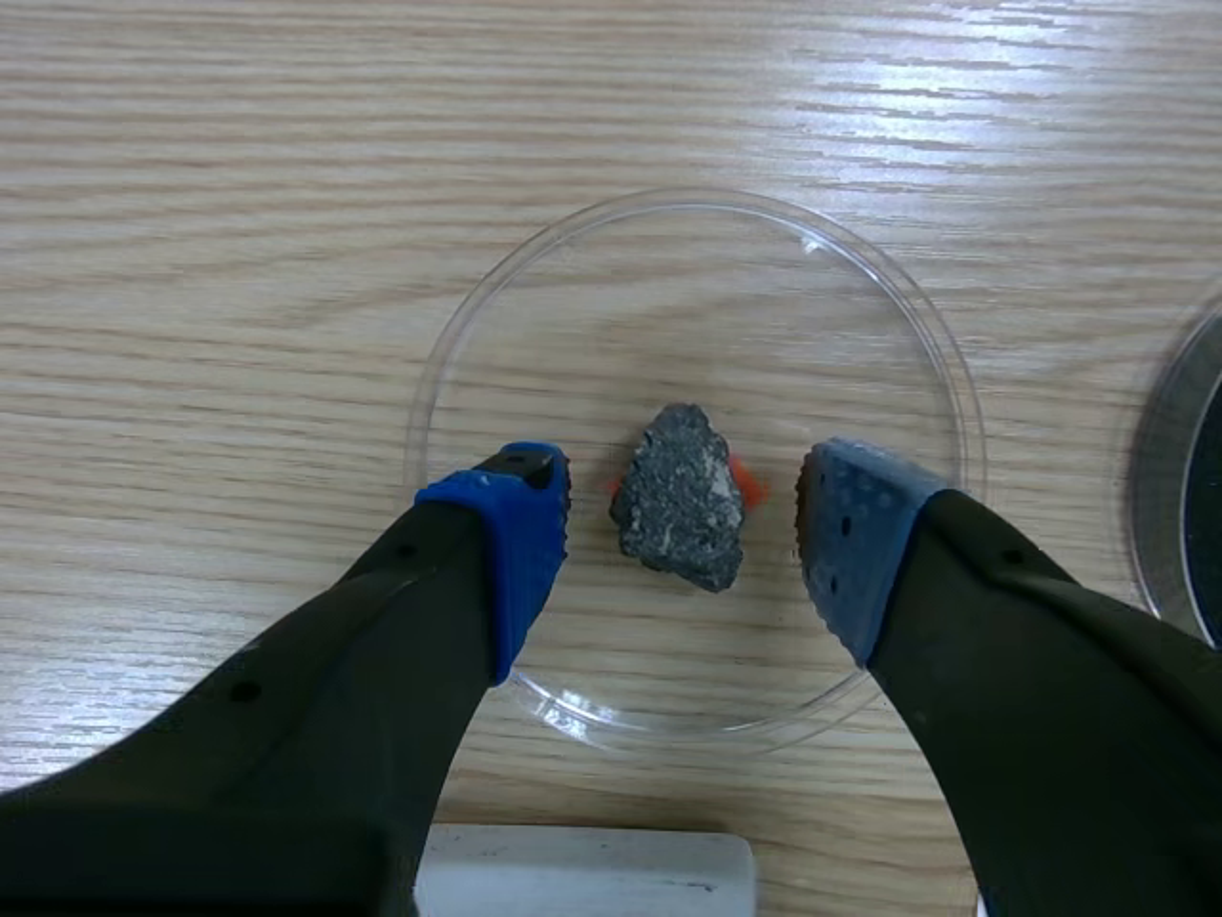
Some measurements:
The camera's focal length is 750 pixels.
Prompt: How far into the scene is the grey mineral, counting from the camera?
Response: 10.8 centimetres

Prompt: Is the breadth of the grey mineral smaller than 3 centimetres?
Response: Yes

